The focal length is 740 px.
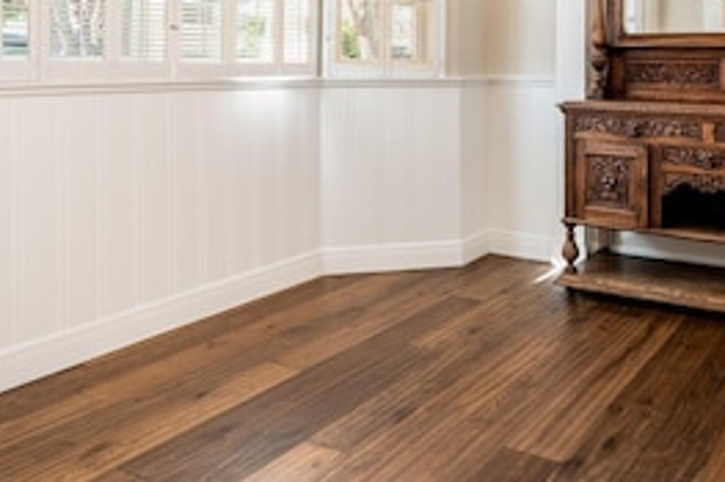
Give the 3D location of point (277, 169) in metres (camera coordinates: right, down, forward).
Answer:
(-0.44, -0.43, 4.39)

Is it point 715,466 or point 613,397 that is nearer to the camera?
point 715,466

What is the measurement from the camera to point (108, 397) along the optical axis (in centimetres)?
319

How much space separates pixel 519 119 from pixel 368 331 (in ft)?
6.01

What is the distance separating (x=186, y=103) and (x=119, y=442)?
1.73m

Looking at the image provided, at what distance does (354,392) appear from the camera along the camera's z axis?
3017 mm

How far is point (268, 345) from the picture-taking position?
3.60 m

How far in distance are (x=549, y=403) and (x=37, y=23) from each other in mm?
2570

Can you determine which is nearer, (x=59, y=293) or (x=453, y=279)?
(x=59, y=293)

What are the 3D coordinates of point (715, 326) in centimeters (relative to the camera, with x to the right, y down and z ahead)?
(171, 43, 339)

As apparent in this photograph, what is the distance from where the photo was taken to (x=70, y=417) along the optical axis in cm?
305

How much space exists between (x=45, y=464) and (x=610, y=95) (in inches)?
120

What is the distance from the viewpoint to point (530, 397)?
2822 millimetres

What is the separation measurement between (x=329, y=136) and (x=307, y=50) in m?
0.53

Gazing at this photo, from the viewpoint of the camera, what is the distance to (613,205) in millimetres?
3767

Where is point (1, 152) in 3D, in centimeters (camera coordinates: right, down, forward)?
(-136, -38, 328)

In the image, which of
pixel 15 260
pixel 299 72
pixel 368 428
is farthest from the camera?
pixel 299 72

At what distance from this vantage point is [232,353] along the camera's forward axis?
3545 millimetres

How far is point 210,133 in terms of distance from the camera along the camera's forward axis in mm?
4038

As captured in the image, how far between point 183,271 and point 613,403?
2.24m

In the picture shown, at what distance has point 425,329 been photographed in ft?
11.9

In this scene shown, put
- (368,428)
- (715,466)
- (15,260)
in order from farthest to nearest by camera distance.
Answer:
1. (15,260)
2. (368,428)
3. (715,466)

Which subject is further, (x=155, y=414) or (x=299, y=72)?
(x=299, y=72)
